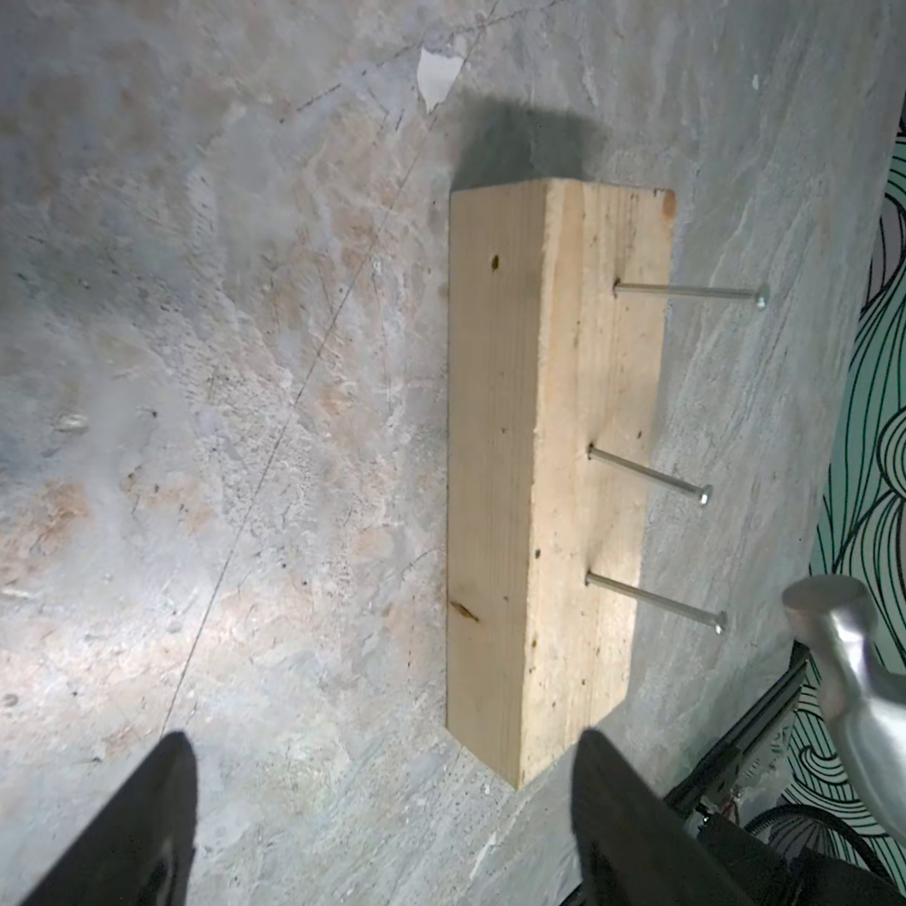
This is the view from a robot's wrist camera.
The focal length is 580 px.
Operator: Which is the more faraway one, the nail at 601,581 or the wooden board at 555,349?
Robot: nail
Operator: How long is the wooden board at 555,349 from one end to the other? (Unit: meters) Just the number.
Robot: 0.198
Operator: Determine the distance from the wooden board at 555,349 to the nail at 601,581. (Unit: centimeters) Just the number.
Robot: 8.8
